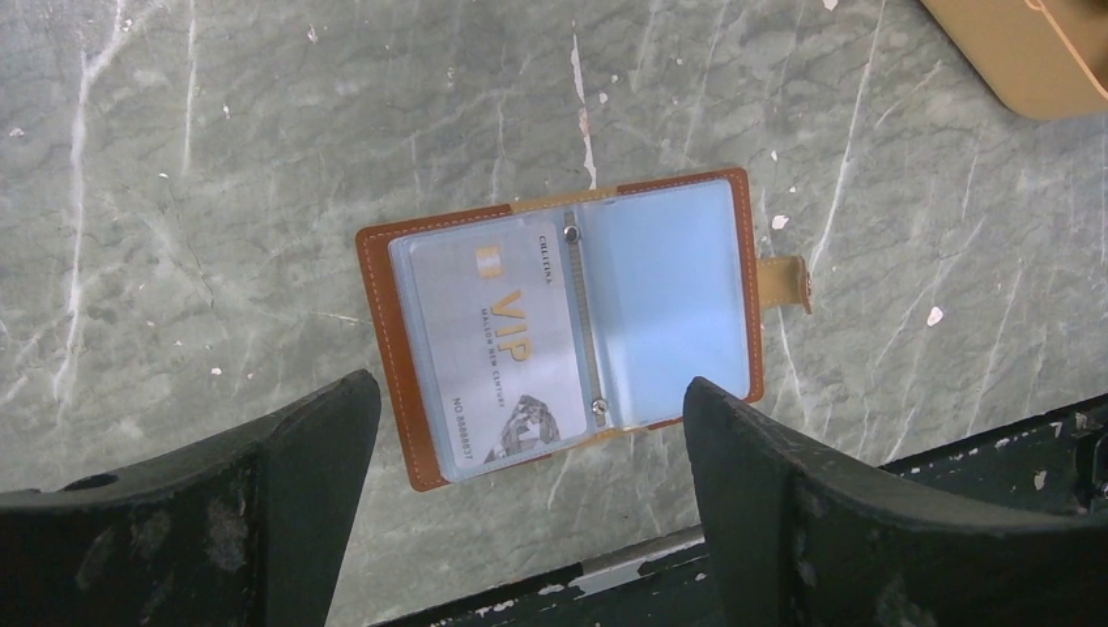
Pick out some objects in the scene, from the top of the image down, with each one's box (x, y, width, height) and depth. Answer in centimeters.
tan box: [922, 0, 186, 119], 23.2 cm
brown leather card holder: [355, 169, 455, 322], 25.1 cm
VIP card: [410, 222, 178, 250], 20.9 cm

